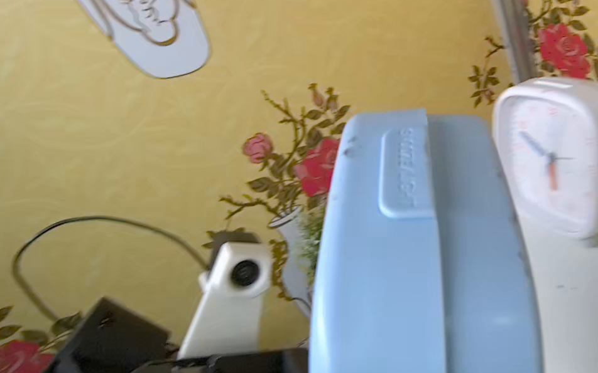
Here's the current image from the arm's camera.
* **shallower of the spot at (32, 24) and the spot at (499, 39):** the spot at (32, 24)
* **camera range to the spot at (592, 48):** 60.7cm
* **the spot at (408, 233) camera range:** 7.8cm
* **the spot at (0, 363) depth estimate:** 78.4cm
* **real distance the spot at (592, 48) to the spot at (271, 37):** 53.8cm
